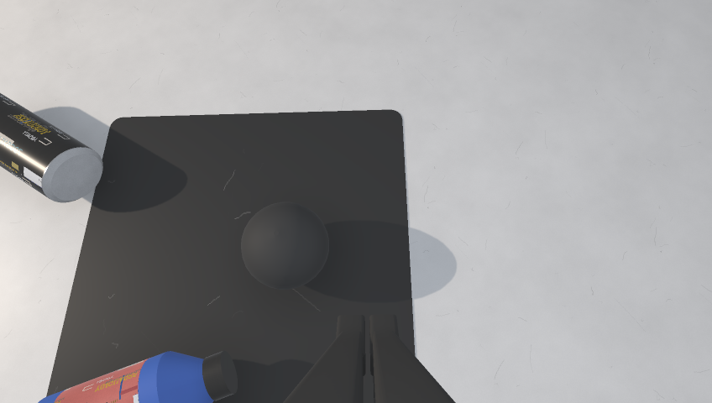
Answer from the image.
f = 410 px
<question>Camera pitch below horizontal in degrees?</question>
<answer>69</answer>
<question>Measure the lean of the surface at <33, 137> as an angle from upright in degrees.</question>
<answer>72</answer>
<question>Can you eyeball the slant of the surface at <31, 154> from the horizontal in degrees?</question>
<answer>7</answer>
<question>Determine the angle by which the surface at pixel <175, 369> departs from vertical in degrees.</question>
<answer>45</answer>
